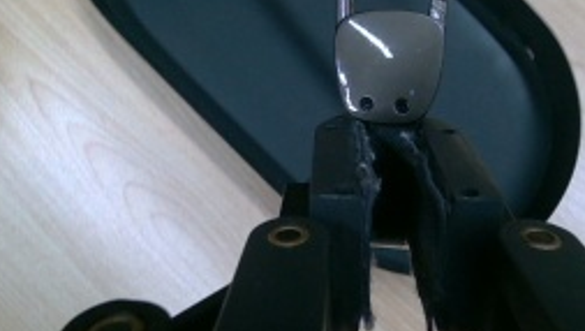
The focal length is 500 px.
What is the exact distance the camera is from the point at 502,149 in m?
0.262

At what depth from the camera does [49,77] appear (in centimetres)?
27.8

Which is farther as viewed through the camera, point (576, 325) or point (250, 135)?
point (250, 135)

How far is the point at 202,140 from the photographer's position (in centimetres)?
27.2

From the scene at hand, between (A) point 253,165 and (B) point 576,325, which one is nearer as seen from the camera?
(B) point 576,325

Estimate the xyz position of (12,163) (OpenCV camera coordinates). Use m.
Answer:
(-0.144, -0.002, 0.277)

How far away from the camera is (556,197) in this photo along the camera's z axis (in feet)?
0.771

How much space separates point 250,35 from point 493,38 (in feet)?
0.436

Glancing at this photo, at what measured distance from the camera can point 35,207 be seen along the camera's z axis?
27.5cm

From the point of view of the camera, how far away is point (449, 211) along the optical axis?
74 mm

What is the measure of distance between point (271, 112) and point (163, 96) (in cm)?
5.9

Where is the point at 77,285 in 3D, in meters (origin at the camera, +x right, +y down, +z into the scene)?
(-0.108, 0.061, 0.272)

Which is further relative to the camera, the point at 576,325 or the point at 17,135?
the point at 17,135

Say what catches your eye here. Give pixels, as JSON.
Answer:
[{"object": "metal key clip", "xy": [391, 38]}]

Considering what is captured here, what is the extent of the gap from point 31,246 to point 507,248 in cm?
26.4

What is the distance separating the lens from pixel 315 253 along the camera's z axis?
69 millimetres

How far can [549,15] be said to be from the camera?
10.48 inches

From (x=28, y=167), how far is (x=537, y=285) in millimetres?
273
